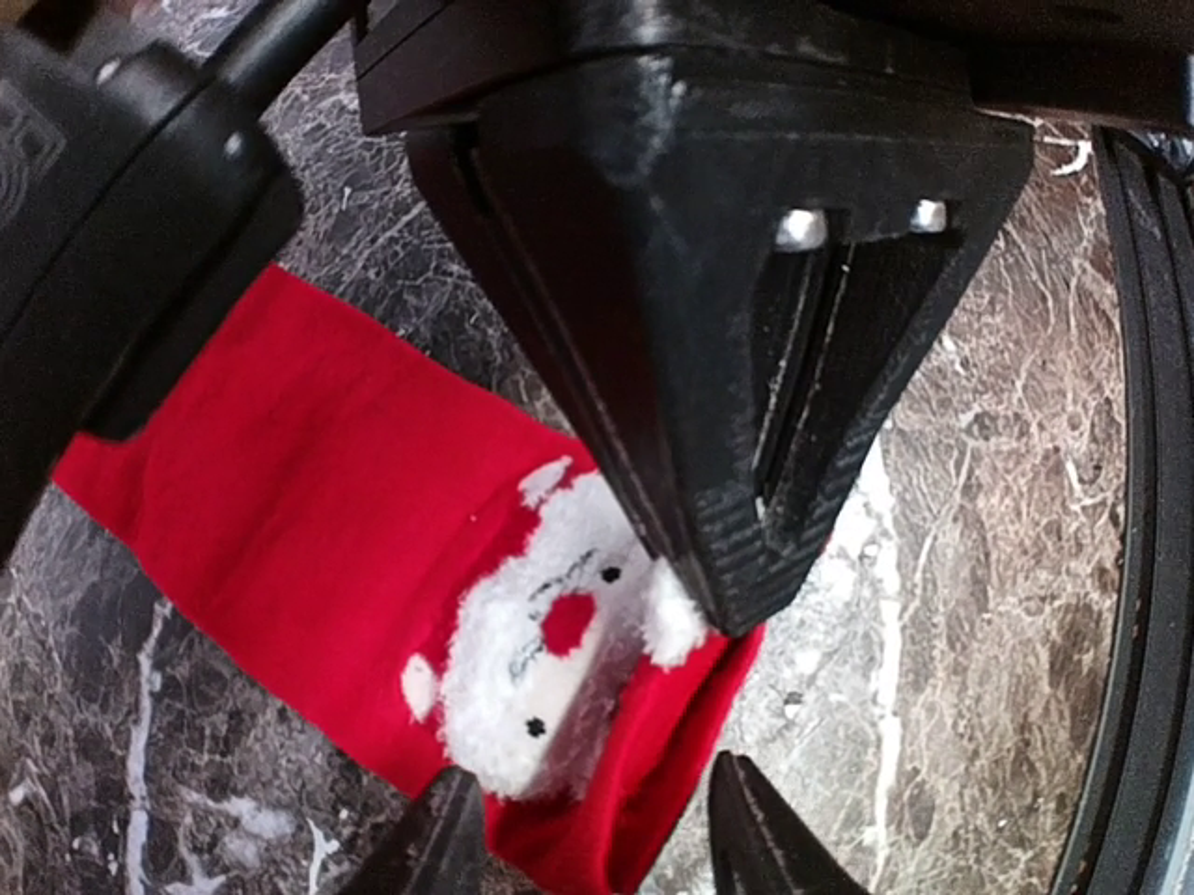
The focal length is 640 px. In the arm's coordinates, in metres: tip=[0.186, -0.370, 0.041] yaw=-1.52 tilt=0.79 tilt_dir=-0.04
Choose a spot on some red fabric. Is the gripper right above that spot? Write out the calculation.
Red fabric: pixel (318, 493)
Where the gripper would land: (595, 784)
Gap right in the picture ≈ -0.055 m
Gap up in the picture ≈ 0.055 m
Picture right, in the arm's axes = (cos(yaw), sin(yaw)) = (cos(-1.52), sin(-1.52)) = (0.051, -0.999)
Picture up, in the arm's axes = (-sin(yaw), cos(yaw)) = (0.999, 0.051)
Move = gap right · picture right + gap up · picture up = -0.055 · (0.051, -0.999) + 0.055 · (0.999, 0.051) = (0.052, 0.058) m
Goal = tip + move = (0.186, -0.370) + (0.052, 0.058) = (0.238, -0.312) m
Distance to move = √(0.052² + 0.058²) = 0.078 m
Lined up (within 0.02 m)? 0.078 ≥ 0.02, so no
